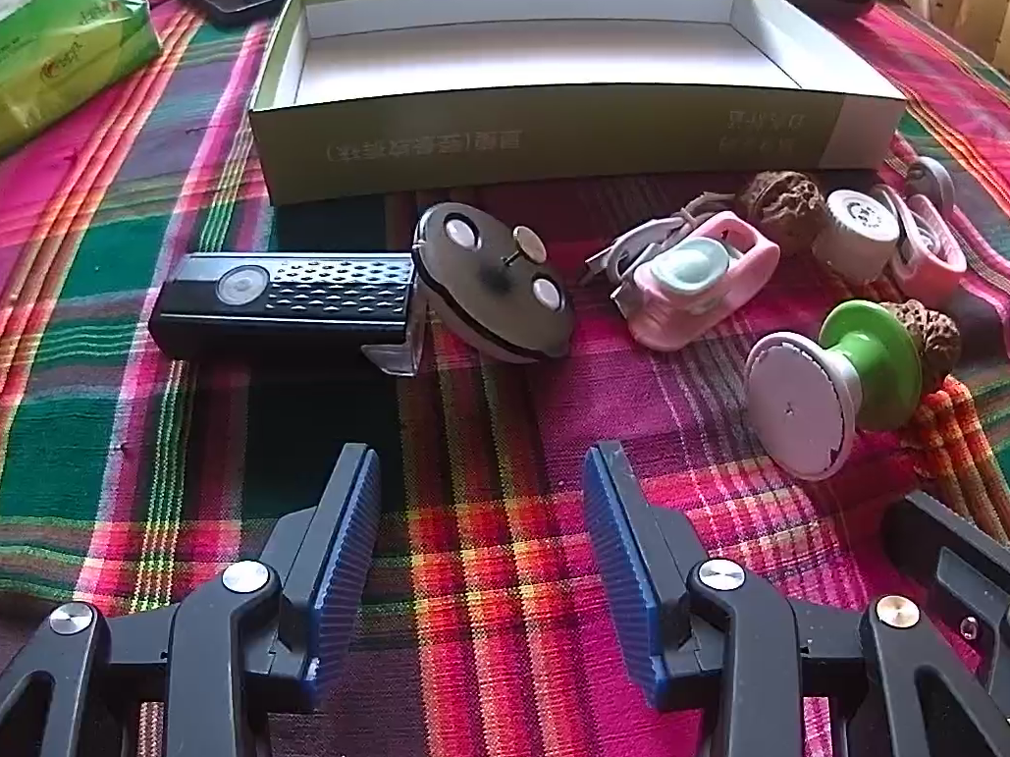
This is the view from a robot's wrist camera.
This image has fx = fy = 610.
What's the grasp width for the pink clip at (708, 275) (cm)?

2.2 cm.

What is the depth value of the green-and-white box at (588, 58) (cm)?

26.2 cm.

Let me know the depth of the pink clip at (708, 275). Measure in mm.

137 mm.

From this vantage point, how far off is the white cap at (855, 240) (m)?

0.157 m.

